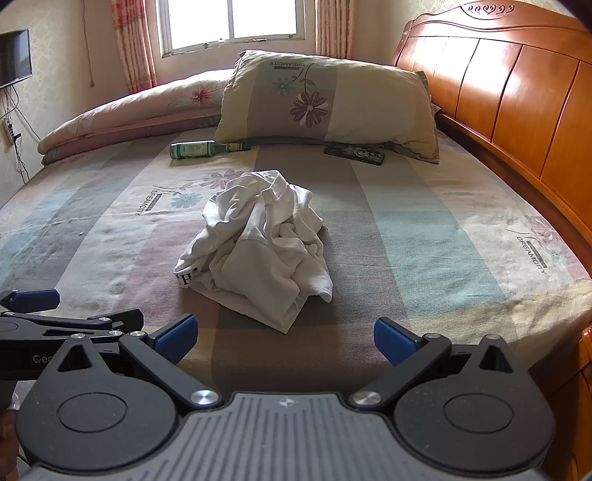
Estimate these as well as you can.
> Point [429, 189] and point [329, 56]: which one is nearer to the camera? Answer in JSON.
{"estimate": "point [429, 189]"}
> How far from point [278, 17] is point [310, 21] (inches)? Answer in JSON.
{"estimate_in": 12.6}
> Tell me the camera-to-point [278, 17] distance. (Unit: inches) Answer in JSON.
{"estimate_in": 75.6}
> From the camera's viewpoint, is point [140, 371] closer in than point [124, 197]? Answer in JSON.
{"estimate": true}
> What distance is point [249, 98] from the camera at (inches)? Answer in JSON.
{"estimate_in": 28.2}
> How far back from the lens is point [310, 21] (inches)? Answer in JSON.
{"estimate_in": 73.9}
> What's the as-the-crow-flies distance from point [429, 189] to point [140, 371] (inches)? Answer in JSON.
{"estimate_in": 25.2}
